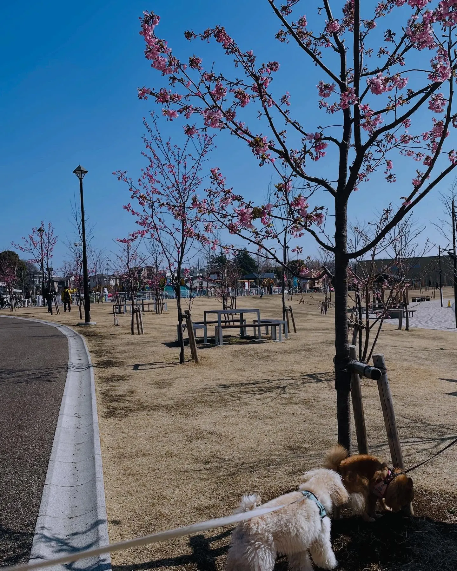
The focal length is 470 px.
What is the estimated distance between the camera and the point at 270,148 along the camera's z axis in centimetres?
357

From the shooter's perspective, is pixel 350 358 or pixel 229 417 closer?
pixel 350 358

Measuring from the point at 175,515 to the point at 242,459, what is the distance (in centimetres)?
121

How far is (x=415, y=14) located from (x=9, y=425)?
19.0ft

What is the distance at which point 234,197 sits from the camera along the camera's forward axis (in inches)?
157

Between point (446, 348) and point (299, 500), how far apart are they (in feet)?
38.8

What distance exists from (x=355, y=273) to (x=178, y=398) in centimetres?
569

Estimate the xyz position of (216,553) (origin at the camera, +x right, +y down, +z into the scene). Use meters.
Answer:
(-0.07, 1.65, 2.88)

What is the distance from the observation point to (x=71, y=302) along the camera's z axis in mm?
44812

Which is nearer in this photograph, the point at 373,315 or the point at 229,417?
the point at 229,417

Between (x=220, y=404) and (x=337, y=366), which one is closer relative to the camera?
(x=337, y=366)

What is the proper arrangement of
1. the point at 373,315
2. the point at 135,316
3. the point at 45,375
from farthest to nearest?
the point at 373,315 → the point at 135,316 → the point at 45,375

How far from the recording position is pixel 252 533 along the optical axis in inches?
92.8

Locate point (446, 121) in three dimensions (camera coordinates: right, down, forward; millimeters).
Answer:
(1447, -1088, 3127)

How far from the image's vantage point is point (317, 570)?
2682 mm

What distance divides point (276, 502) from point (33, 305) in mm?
45578

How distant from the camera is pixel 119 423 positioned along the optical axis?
19.0 feet

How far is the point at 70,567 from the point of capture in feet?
8.82

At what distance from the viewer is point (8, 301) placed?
43281mm

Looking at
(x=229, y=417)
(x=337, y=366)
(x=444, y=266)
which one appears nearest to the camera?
(x=337, y=366)

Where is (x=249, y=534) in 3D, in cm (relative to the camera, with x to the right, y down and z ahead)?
(11, 125, 236)

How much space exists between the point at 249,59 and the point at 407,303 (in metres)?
22.1

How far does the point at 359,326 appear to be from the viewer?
8.34 metres
